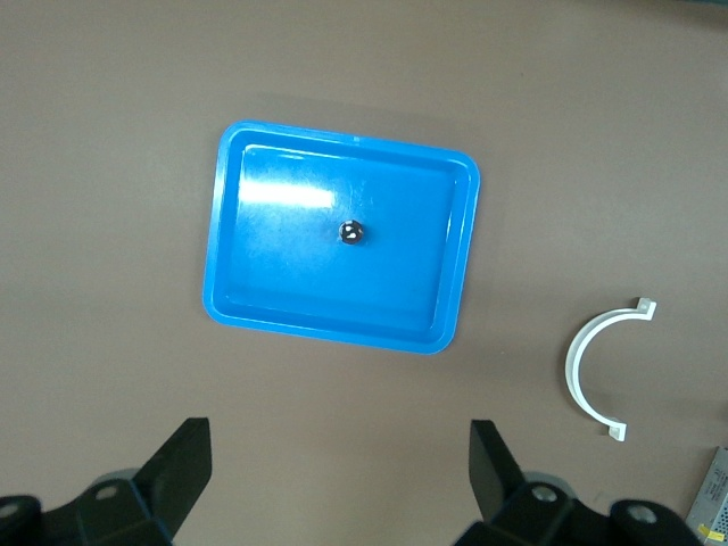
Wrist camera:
Query: The white curved bracket sits toward which compass direction, east or west, if this photo was taken with the camera level and looking south?
Result: west
Query: Does dragging the white curved bracket leftward take it away from the middle of the image?
Result: no
